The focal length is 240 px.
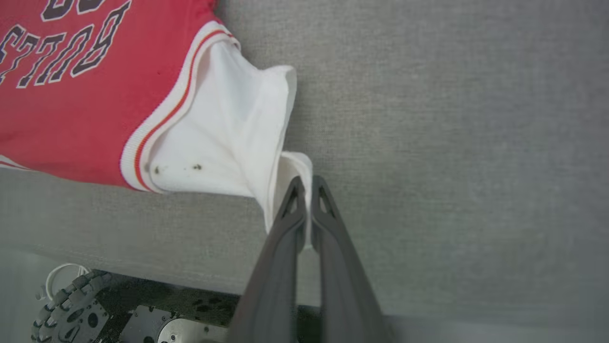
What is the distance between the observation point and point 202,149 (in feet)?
0.41

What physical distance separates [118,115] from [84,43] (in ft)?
0.28

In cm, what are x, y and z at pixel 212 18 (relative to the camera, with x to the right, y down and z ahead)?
(-5.3, -8.8, 13.4)

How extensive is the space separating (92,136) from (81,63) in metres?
0.07

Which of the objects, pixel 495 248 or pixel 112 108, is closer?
pixel 495 248

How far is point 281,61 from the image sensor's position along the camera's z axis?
0.14 m

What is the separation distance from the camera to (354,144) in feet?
0.44

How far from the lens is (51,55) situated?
0.18 meters

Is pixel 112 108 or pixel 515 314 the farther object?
pixel 112 108

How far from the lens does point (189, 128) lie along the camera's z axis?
12.8 centimetres

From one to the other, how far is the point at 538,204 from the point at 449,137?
5.7 centimetres

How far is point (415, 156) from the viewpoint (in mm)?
128

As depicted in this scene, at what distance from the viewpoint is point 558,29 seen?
118 mm

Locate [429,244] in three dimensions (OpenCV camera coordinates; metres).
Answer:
(0.070, 0.042, 0.127)

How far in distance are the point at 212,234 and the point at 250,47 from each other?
0.410ft

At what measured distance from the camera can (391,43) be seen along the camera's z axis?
0.13m

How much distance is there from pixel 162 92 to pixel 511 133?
196 mm

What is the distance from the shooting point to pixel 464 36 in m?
0.13

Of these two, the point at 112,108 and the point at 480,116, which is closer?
the point at 480,116

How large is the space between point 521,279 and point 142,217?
0.24m

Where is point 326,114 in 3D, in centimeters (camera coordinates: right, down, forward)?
(1.3, -3.2, 13.8)
